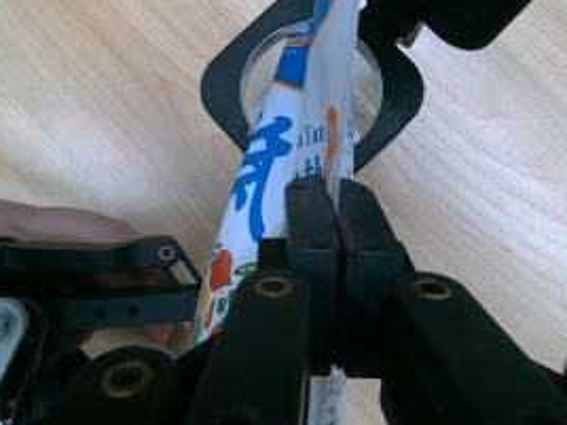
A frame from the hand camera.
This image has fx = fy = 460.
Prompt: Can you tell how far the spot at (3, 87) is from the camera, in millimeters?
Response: I'd say 275 mm.

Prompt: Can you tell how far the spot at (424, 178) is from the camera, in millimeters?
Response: I'd say 259 mm.

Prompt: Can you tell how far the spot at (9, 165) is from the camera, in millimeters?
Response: I'd say 273 mm.

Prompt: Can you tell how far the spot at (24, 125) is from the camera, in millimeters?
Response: I'd say 273 mm.

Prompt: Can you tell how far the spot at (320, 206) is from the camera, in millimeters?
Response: I'd say 96 mm.

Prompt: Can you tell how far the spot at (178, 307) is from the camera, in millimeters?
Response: I'd say 158 mm.

